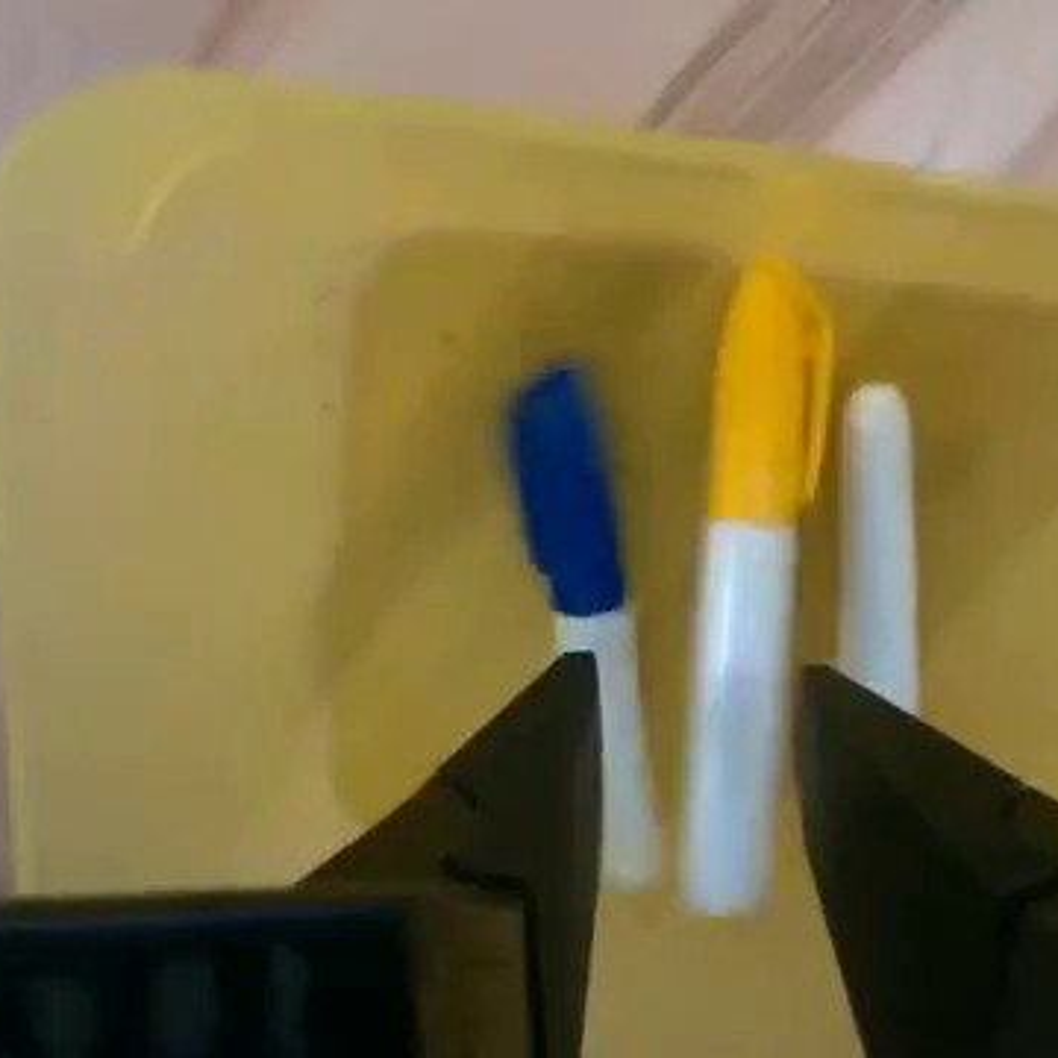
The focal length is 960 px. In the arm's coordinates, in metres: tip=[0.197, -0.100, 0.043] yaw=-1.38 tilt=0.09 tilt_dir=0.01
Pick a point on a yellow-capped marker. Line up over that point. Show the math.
Yellow-capped marker: at (759, 442)
Spot straight below the gripper: (707, 691)
Error right in the image ≈ 0.006 m
Error up in the image ≈ 0.027 m
Image right, in the arm's axes = (cos(yaw), sin(yaw)) = (cos(-1.38), sin(-1.38)) = (0.190, -0.982)
Image up, in the arm's axes = (-sin(yaw), cos(yaw)) = (0.982, 0.190)
Move = error right × image right + error up × image up = 0.006 × (0.190, -0.982) + 0.027 × (0.982, 0.190) = (0.028, -0.001) m
New position = tip + move = (0.197, -0.100) + (0.028, -0.001) = (0.225, -0.101) m
Distance to move = √(0.028² + (-0.001)²) = 0.028 m
Already lined up (within 0.02 m)? 0.028 ≥ 0.02, so no
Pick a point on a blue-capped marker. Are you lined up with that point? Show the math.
Blue-capped marker: at (559, 512)
Spot straight below the gripper: (707, 691)
Error right in the image ≈ -0.020 m
Error up in the image ≈ 0.015 m
Image right, in the arm's axes = (cos(yaw), sin(yaw)) = (cos(-1.38), sin(-1.38)) = (0.190, -0.982)
Image up, in the arm's axes = (-sin(yaw), cos(yaw)) = (0.982, 0.190)
Move = error right × image right + error up × image up = -0.020 × (0.190, -0.982) + 0.015 × (0.982, 0.190) = (0.011, 0.022) m
New position = tip + move = (0.197, -0.100) + (0.011, 0.022) = (0.208, -0.078) m
Distance to move = √(0.011² + 0.022²) = 0.025 m
Lined up (within 0.02 m)? 0.025 ≥ 0.02, so no
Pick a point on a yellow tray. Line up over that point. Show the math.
Yellow tray: at (148, 442)
Spot straight below the gripper: (707, 691)
Error right in the image ≈ -0.086 m
Error up in the image ≈ 0.023 m
Image right, in the arm's axes = (cos(yaw), sin(yaw)) = (cos(-1.38), sin(-1.38)) = (0.190, -0.982)
Image up, in the arm's axes = (-sin(yaw), cos(yaw)) = (0.982, 0.190)
Move = error right × image right + error up × image up = -0.086 × (0.190, -0.982) + 0.023 × (0.982, 0.190) = (0.006, 0.089) m
New position = tip + move = (0.197, -0.100) + (0.006, 0.089) = (0.203, -0.011) m
Distance to move = √(0.006² + 0.089²) = 0.089 m
Already lined up (within 0.02 m)? 0.089 ≥ 0.02, so no
